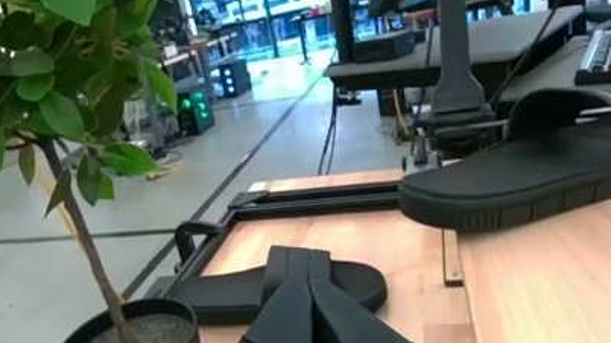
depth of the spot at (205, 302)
550 mm
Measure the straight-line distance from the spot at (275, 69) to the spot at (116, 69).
5517 mm
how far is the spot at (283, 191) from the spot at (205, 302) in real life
353 mm
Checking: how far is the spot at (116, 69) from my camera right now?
281 mm
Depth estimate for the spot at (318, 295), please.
93 mm
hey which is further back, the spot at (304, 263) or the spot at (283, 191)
the spot at (283, 191)
